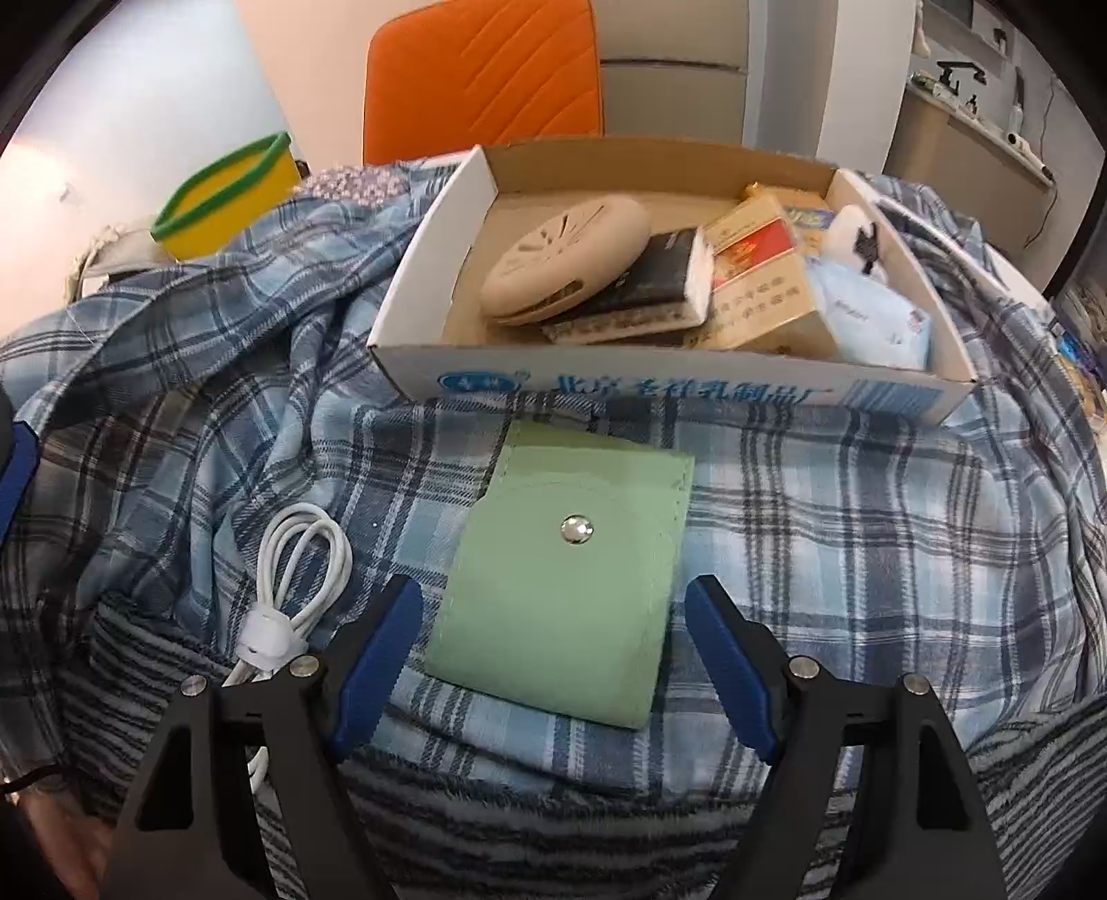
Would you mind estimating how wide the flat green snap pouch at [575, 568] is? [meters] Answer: ~0.074 meters
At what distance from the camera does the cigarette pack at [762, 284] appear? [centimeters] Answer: ~12.6 centimeters
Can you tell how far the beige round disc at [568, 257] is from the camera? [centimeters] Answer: ~13.9 centimeters
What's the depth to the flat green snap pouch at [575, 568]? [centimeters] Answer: ~13.1 centimeters
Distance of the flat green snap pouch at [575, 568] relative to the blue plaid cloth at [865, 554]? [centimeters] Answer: ~10.8 centimeters
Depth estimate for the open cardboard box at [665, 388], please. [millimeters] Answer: ~141 millimeters
